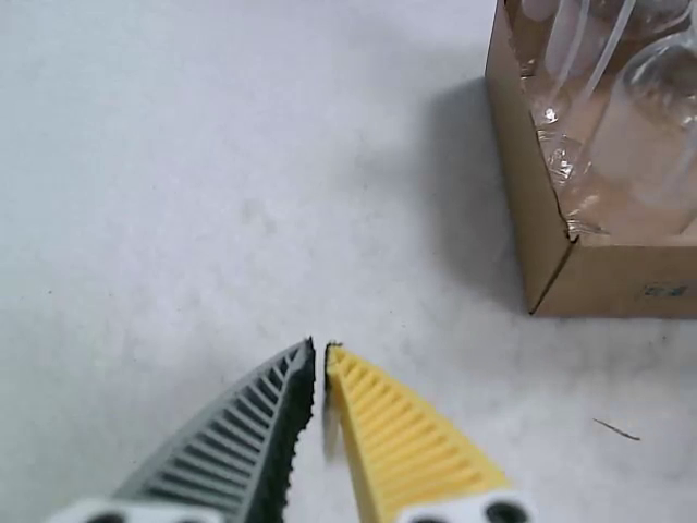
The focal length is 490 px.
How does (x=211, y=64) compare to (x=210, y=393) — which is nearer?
(x=210, y=393)

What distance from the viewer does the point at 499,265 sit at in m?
0.209

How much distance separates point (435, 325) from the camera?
19.5 centimetres

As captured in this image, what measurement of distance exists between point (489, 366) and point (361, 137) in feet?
0.442

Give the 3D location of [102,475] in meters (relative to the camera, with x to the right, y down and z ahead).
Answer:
(-0.085, 0.073, 0.169)

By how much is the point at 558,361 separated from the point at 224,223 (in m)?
0.153

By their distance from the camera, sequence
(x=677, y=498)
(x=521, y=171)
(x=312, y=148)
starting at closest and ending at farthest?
(x=677, y=498)
(x=521, y=171)
(x=312, y=148)

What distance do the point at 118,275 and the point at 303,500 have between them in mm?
125

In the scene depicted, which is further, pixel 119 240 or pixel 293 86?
pixel 293 86

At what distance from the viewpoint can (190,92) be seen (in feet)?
0.931

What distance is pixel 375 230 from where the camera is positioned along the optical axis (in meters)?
0.223

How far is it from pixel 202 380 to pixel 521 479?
0.118m

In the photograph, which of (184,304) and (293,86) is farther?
(293,86)

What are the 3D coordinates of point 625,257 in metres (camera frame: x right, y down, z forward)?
(0.086, -0.001, 0.154)

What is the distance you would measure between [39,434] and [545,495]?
0.582 ft

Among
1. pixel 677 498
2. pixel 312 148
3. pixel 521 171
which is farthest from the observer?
pixel 312 148

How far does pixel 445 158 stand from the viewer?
0.805ft

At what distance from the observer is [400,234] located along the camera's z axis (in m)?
0.221

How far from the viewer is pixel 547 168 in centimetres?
16.8

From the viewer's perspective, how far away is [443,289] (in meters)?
0.204

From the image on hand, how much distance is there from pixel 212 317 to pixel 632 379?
0.161m

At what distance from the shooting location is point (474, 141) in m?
0.251

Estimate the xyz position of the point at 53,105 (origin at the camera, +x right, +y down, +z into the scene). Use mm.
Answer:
(-171, -91, 284)
